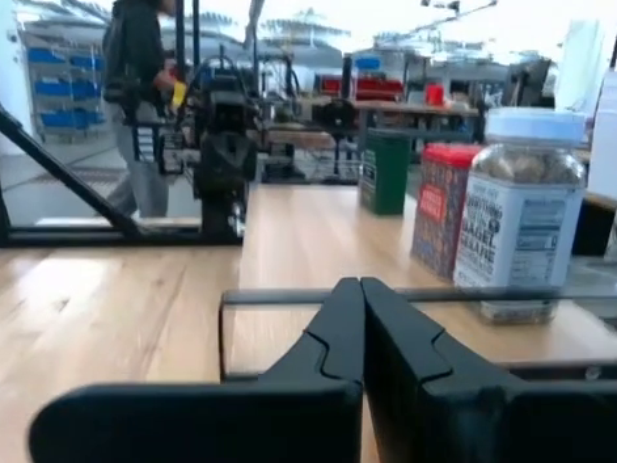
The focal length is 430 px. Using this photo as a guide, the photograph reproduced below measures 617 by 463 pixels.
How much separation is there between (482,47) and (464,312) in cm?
558.8

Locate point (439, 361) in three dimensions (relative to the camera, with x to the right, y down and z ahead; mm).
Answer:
(20, 20, 64)

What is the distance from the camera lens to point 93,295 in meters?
0.56

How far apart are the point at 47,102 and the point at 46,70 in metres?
0.35

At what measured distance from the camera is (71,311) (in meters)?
0.51

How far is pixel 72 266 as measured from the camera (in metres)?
0.64

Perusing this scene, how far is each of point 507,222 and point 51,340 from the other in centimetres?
46.1

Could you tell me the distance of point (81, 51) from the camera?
4.79 meters

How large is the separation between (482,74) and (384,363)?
18.613 ft

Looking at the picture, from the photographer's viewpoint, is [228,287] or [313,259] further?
[228,287]

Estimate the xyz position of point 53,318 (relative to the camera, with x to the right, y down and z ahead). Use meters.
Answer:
(-0.296, 0.100, 0.498)

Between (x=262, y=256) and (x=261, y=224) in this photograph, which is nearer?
(x=262, y=256)

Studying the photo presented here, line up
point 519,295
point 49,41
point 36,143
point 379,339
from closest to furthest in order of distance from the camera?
1. point 379,339
2. point 519,295
3. point 36,143
4. point 49,41

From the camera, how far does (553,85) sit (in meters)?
3.91

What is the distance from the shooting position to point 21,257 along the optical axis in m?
0.67

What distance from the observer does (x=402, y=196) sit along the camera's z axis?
42.2 cm

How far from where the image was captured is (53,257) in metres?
0.67
